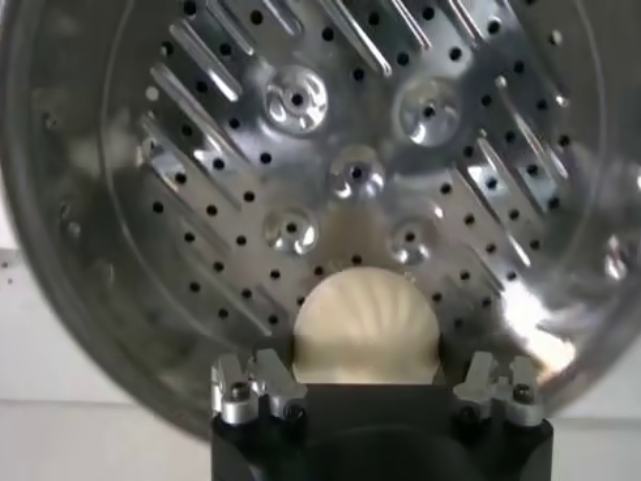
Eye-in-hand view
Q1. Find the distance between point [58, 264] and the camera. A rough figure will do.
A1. around 232 millimetres

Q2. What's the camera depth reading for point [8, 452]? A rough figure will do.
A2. around 442 millimetres

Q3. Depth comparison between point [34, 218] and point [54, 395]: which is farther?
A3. point [54, 395]

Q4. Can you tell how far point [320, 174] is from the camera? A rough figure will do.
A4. around 252 millimetres

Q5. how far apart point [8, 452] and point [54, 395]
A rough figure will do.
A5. around 61 millimetres

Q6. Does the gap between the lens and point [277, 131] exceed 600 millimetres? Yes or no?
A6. no

